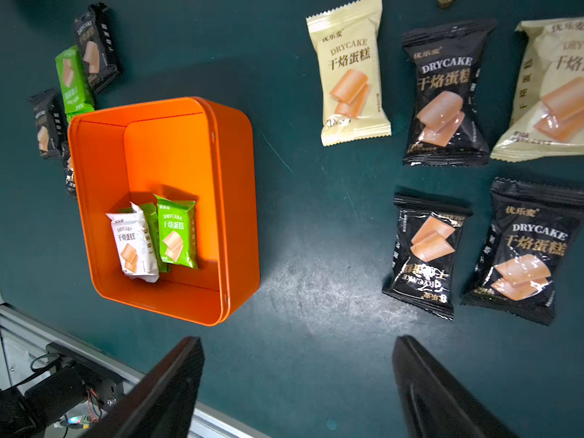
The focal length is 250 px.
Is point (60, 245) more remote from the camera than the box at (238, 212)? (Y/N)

Y

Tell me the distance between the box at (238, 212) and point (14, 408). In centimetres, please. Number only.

42.4

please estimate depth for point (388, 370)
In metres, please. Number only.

0.232

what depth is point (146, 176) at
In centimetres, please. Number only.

30.2

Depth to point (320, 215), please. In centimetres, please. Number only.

23.1

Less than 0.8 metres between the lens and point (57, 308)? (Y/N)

Y

